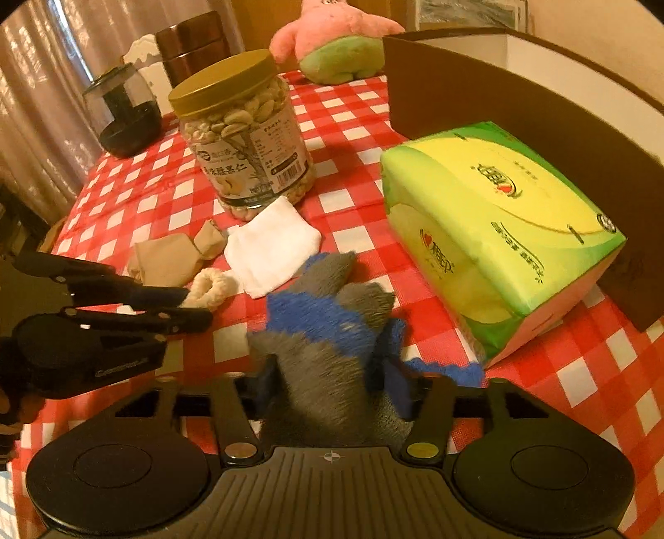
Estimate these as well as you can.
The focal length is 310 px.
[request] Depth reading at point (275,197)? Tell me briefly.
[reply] Around 26.1 cm.
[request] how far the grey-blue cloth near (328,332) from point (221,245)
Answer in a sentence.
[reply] It comes to 15.7 cm.
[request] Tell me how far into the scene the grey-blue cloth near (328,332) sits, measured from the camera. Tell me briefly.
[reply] Maybe 14.6 cm.
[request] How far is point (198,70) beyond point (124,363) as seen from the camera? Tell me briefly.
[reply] 22.7 cm behind.
